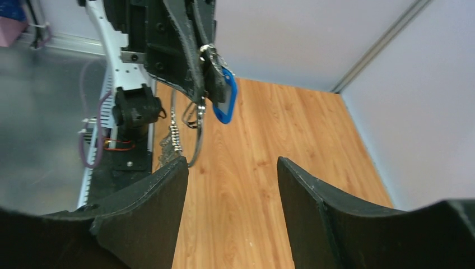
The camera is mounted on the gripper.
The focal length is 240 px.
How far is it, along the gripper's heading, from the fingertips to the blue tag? Around 3.7 centimetres forward.
